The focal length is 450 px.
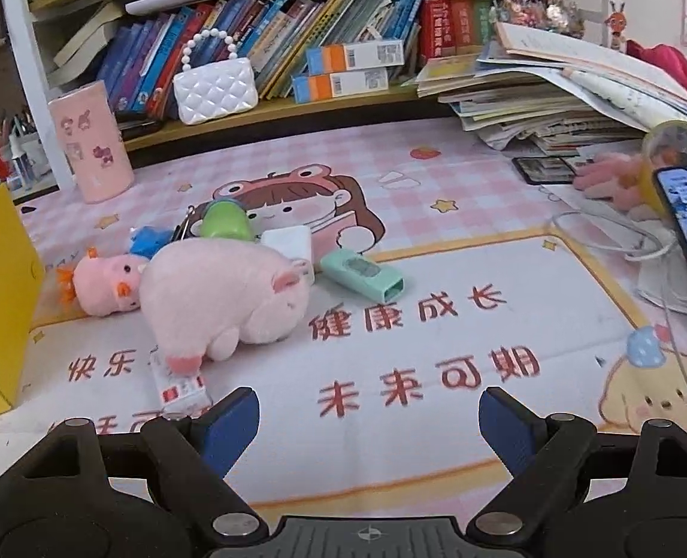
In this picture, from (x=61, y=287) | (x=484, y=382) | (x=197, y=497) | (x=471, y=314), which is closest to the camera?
(x=197, y=497)

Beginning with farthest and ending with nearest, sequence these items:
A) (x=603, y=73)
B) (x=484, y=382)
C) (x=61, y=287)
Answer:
(x=603, y=73) > (x=61, y=287) > (x=484, y=382)

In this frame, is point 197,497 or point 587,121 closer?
point 197,497

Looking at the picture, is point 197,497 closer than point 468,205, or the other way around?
point 197,497

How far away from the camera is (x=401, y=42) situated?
0.61 m

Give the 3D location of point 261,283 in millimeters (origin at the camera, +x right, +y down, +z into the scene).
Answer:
(-49, 3, 265)

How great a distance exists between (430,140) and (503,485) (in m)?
0.46

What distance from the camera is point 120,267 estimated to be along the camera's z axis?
0.33 meters

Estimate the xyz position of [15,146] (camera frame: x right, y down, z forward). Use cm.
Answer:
(-64.3, -26.0, 67.1)

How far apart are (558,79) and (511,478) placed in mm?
395

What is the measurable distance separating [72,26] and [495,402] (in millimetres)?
862

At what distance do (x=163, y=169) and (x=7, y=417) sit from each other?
0.45m

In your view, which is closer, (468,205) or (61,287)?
(61,287)

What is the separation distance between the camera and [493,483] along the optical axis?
7.81 inches

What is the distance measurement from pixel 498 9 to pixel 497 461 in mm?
668

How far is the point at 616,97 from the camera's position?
0.38m

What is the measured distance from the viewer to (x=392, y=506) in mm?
197

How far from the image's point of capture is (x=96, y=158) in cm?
53.2

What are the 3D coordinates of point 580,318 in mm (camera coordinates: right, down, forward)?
(163, 27, 278)

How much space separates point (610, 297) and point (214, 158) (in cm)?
54.2

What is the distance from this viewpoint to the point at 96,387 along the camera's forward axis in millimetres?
285

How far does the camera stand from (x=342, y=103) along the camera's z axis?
2.109ft

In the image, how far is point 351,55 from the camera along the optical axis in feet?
2.02
